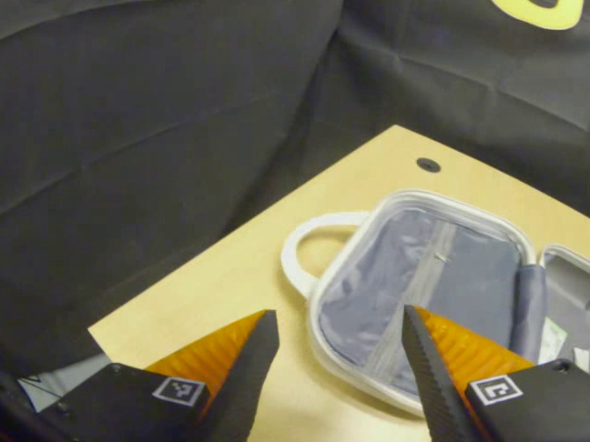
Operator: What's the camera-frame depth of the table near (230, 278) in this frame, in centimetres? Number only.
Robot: 33.3
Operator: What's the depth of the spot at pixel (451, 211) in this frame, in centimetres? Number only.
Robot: 36.9
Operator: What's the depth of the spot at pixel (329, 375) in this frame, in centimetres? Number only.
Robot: 24.9
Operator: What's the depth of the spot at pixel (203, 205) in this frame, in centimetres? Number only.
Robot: 104.9
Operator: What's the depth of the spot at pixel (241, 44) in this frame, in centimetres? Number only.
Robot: 72.6
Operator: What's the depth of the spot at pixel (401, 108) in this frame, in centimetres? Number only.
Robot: 91.2
